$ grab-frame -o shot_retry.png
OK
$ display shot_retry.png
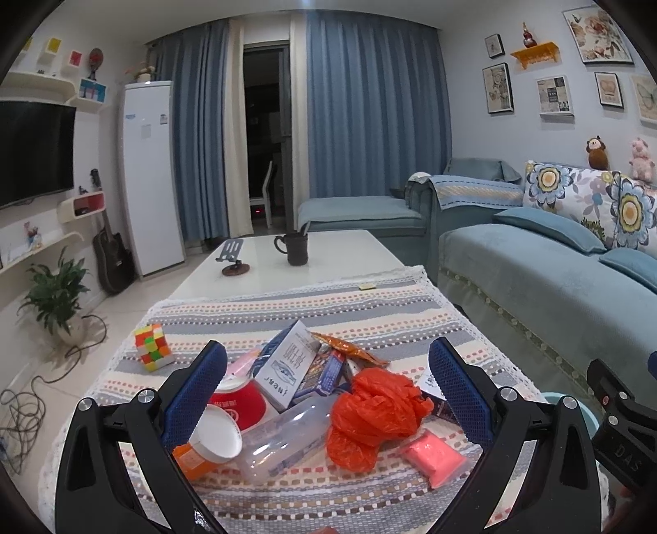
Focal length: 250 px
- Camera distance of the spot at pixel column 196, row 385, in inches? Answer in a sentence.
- It's 3.0 inches away.
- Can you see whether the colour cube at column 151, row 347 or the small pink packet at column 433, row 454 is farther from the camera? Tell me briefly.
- The colour cube, by depth.
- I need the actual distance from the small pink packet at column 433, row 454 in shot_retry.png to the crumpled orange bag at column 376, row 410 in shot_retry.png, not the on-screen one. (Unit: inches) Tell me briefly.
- roughly 3.3 inches
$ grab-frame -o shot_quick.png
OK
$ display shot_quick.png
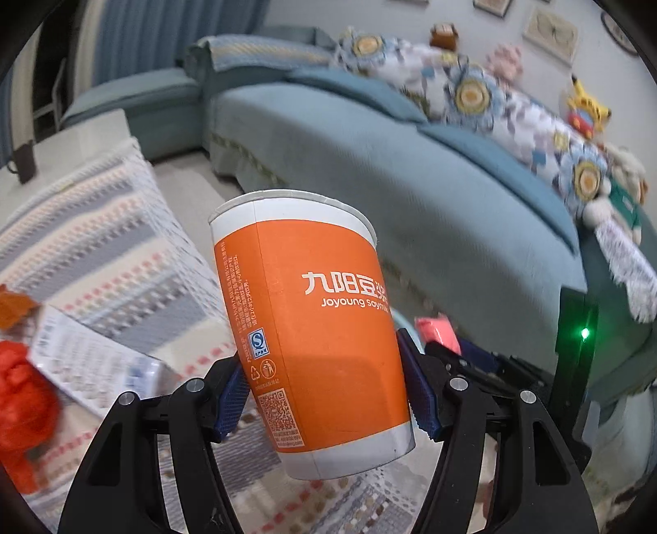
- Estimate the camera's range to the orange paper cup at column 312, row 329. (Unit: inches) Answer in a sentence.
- The orange paper cup at column 312, row 329 sits about 3.3 inches away.
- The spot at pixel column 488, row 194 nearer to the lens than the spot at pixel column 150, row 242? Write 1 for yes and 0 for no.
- 0
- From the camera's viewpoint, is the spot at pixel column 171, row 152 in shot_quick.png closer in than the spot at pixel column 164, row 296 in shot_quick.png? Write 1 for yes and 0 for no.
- 0
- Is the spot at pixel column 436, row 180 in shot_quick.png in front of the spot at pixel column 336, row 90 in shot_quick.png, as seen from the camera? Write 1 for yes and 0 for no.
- 1
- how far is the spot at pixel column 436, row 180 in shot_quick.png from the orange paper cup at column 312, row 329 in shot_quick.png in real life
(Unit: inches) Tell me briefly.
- Best guess: 21.1 inches.
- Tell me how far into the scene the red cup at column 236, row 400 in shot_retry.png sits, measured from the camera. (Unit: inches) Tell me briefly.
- Depth: 8.7 inches.
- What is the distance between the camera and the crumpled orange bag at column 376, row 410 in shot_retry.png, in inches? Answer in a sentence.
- It's about 7.9 inches away.
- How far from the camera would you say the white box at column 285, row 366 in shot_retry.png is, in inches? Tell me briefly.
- Approximately 12.0 inches.
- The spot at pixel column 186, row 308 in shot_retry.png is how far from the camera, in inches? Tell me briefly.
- Roughly 20.2 inches.
